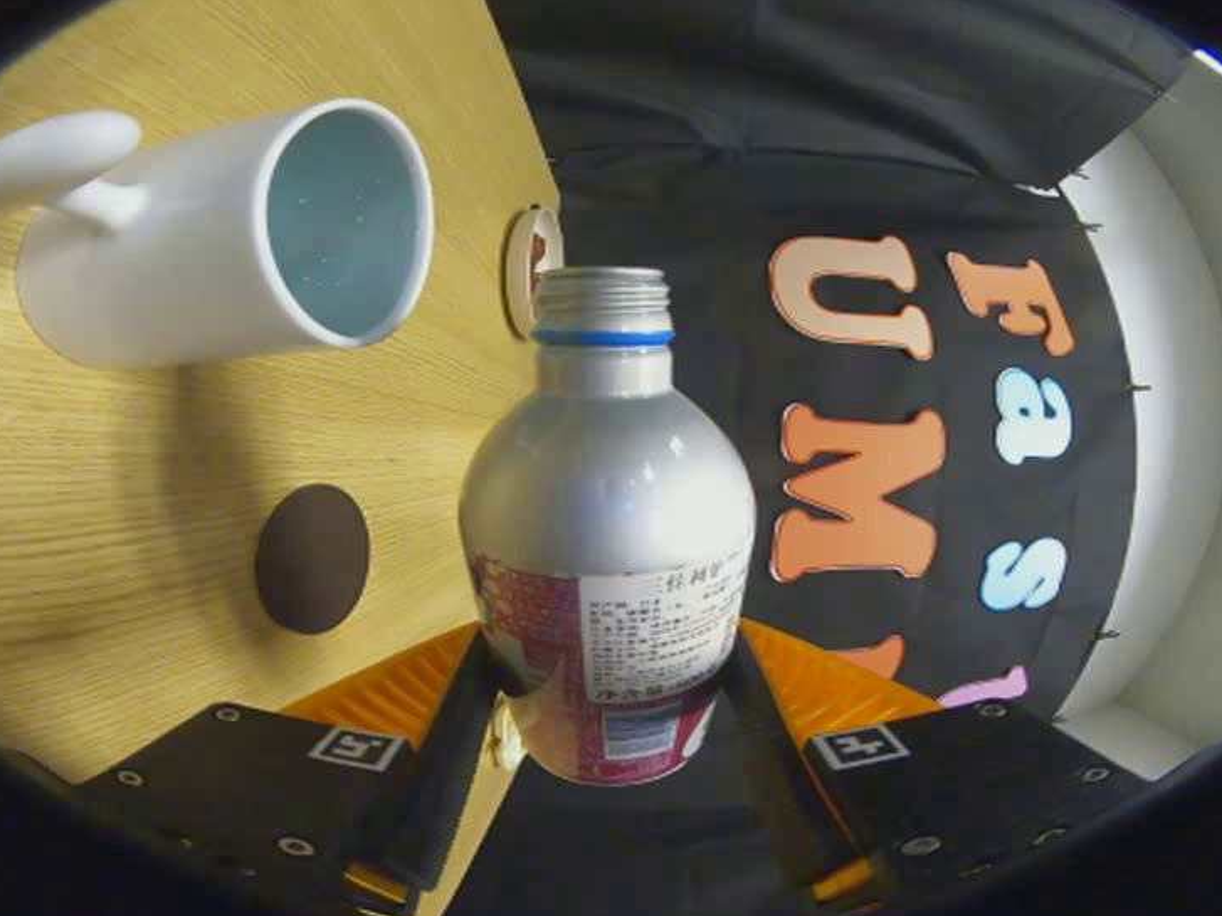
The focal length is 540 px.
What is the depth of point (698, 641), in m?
0.11
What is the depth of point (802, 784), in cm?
6.5
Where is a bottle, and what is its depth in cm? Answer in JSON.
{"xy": [607, 489], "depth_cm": 9.8}
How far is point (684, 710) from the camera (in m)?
0.12
